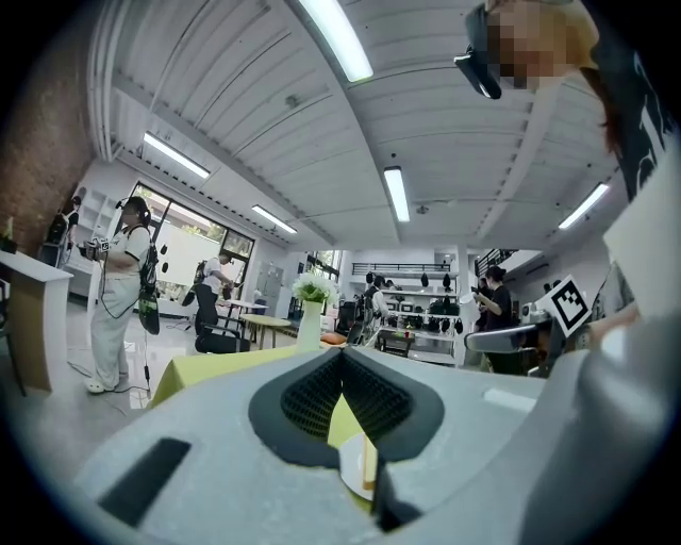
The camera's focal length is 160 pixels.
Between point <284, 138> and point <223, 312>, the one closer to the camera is point <284, 138>.
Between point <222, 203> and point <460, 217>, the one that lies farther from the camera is point <222, 203>.
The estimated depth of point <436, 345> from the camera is 3.6 m.
